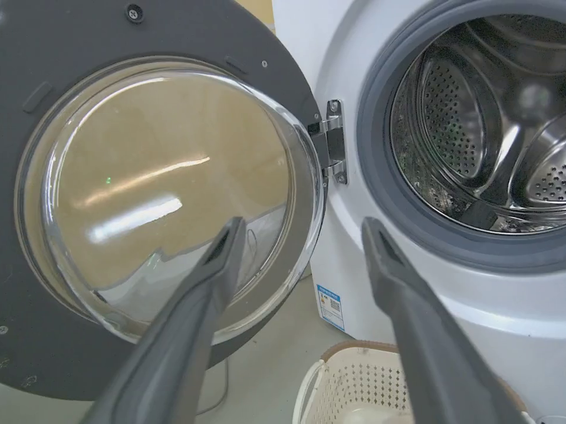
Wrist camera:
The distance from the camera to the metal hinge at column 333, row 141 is 45.9 cm.
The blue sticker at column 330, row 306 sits 67.2 cm from the camera.
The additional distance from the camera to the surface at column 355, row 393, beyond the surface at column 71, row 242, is 21.5 cm.
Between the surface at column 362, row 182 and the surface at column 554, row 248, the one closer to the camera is the surface at column 554, row 248.
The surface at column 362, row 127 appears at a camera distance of 42.8 cm.
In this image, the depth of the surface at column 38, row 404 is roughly 67.0 cm.
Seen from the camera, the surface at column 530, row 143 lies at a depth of 56.5 cm.
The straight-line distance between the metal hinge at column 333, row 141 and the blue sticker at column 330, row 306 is 40.0 cm.
